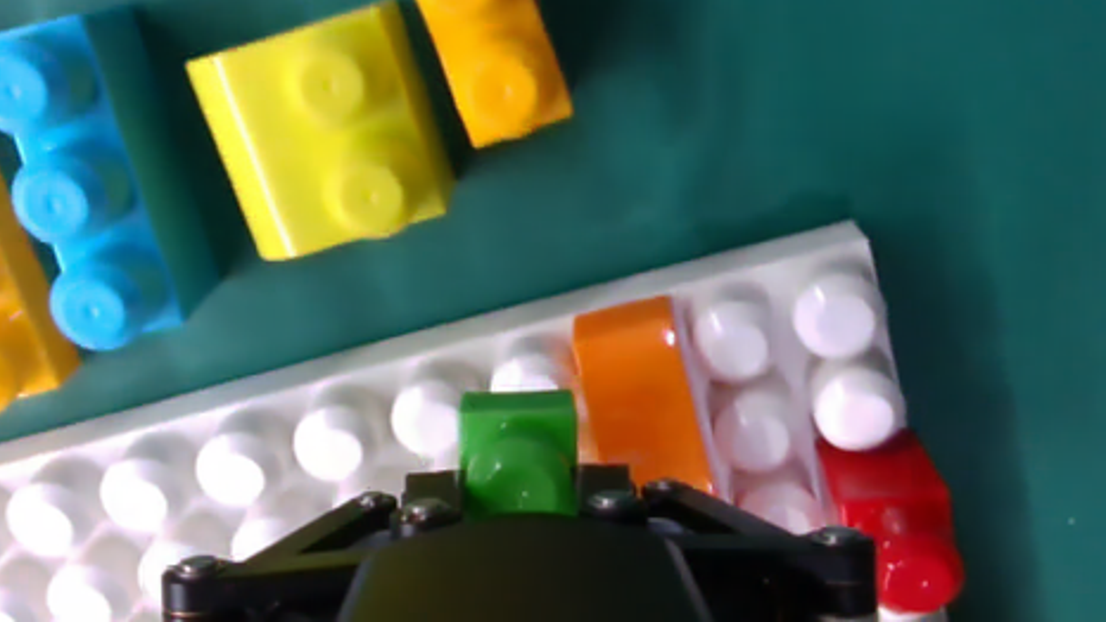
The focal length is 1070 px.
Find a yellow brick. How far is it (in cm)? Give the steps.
Location: (314, 98)
Endpoints: (291, 32), (357, 237)
Size in the image = sqrt((357 - 291)**2 + (237 - 32)**2) = 215 px
True size ~ 6.1 cm
Distance from the camera = focal length * true size / size in the image = 1070 * 6.1 / 215 = 30.4 cm
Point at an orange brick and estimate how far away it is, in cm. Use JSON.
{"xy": [634, 385], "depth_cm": 32.3}
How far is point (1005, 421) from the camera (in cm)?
37.5
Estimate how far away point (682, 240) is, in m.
0.359
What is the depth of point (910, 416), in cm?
37.5
